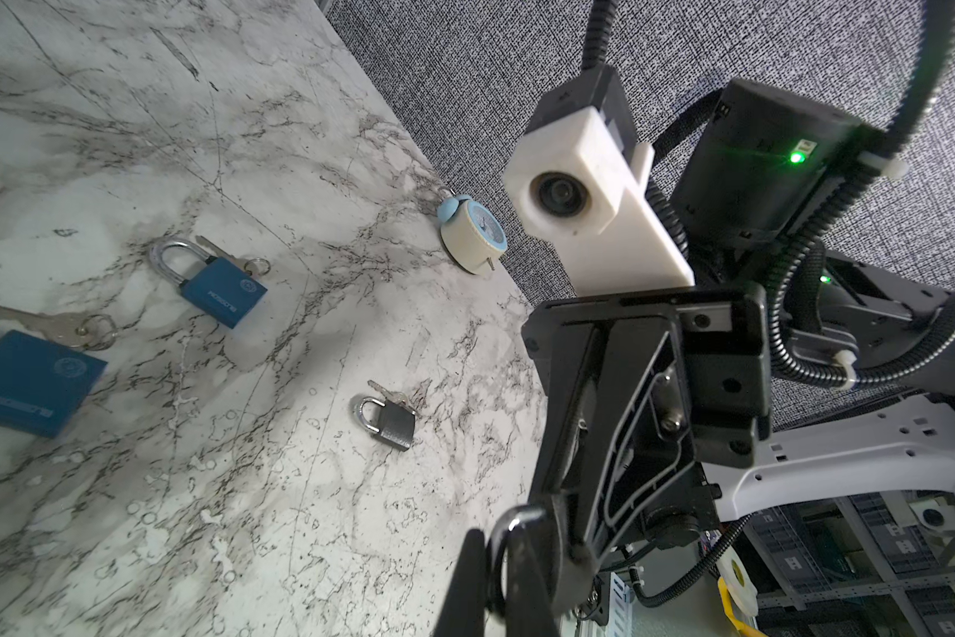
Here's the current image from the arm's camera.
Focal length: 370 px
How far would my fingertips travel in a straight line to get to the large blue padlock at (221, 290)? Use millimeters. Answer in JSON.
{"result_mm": 242}

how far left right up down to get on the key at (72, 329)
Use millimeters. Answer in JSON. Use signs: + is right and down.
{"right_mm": -212, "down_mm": -5}

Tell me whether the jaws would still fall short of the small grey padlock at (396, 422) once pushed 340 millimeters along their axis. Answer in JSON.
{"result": false}

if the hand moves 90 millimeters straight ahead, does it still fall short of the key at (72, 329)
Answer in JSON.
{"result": true}

